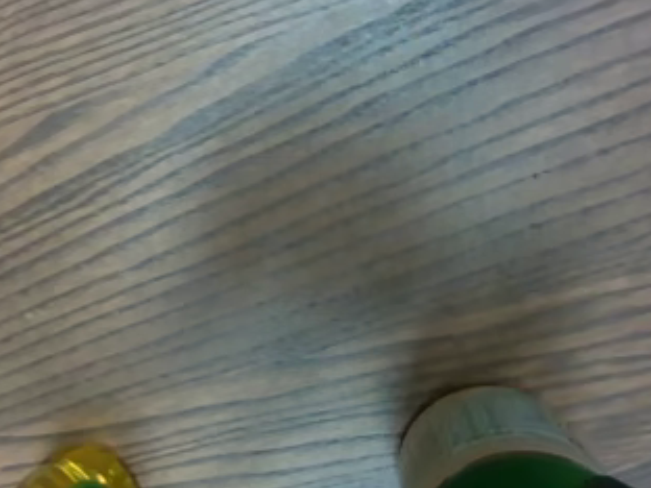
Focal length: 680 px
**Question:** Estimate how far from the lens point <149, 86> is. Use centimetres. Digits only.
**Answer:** 25.0

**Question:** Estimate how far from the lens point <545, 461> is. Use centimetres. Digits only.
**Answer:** 19.8

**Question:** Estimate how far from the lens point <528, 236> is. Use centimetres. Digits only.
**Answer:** 25.5

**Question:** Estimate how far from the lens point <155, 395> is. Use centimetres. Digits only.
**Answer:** 26.8

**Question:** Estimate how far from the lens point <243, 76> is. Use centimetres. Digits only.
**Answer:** 24.9

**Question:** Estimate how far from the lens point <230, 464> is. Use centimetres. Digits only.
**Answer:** 27.2

